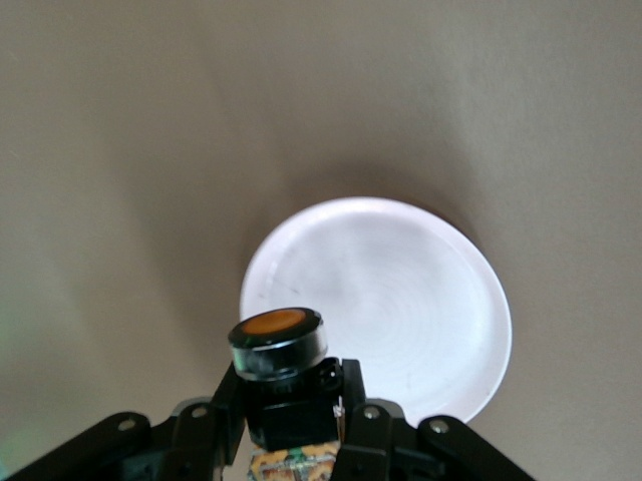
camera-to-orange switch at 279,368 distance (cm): 12.8
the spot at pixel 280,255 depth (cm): 27.5
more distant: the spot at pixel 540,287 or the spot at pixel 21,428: spot at pixel 21,428
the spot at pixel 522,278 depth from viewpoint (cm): 24.7
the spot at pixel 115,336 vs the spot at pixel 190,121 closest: spot at pixel 190,121
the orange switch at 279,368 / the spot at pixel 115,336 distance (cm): 28.0
